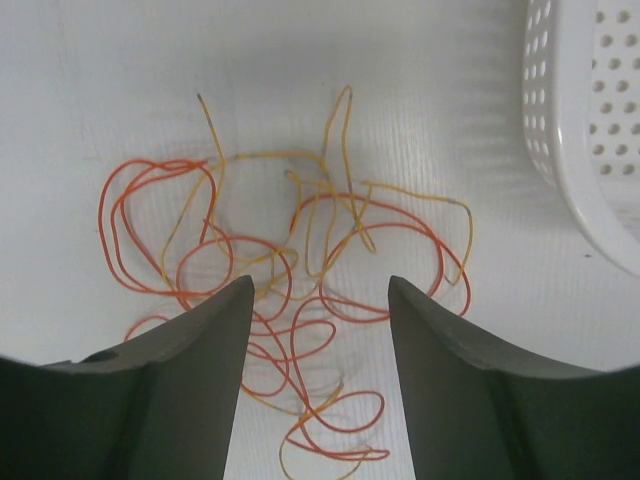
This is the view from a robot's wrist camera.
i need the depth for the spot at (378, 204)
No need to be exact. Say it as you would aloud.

Twenty-three centimetres

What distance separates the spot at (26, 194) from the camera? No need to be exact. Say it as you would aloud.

Twenty-four centimetres

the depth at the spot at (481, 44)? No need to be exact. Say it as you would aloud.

Twenty-one centimetres

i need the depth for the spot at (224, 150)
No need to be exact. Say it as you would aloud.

Twenty-three centimetres

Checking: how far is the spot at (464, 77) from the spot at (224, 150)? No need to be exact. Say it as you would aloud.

Fourteen centimetres

